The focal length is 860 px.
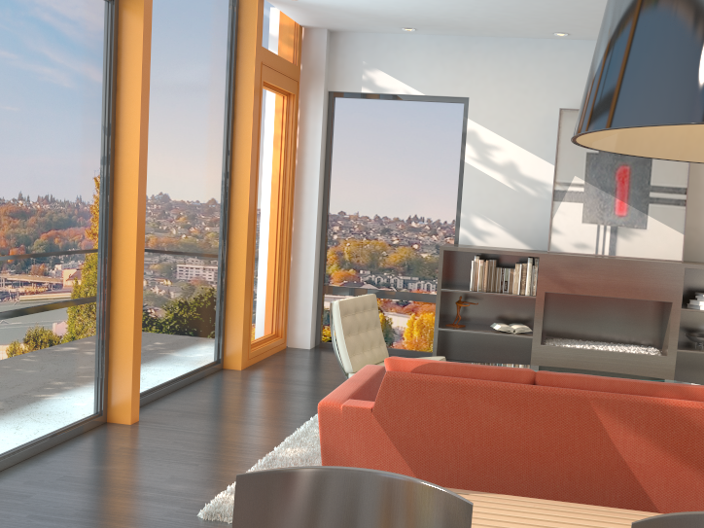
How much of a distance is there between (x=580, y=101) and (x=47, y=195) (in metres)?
5.11

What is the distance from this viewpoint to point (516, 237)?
8.28 meters

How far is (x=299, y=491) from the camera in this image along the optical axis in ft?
5.82

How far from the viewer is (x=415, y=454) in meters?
3.73

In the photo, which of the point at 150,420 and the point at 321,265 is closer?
the point at 150,420

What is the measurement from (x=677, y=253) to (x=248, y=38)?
418 cm

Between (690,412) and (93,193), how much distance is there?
145 inches

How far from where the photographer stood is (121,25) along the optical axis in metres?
5.44

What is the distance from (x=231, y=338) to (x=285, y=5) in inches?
115

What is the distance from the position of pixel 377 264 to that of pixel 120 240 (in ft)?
11.8

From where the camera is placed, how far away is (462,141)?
8.39m

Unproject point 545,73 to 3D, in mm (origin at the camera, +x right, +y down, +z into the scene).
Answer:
(1828, -1803, 8136)

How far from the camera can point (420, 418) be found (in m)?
3.67

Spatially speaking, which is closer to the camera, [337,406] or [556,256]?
[337,406]

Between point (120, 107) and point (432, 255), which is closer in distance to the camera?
point (120, 107)

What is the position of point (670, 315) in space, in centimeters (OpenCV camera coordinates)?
(277, 45, 735)

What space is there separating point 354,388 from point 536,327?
390 cm

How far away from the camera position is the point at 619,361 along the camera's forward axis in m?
7.46

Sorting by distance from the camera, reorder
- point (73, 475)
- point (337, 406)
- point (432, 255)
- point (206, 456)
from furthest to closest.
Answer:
1. point (432, 255)
2. point (206, 456)
3. point (73, 475)
4. point (337, 406)

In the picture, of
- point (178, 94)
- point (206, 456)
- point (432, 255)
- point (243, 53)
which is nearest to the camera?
point (206, 456)

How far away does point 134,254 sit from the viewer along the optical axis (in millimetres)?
5507

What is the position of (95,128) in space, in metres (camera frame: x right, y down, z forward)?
(-1.53, -0.81, 5.33)

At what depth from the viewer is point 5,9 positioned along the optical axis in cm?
444
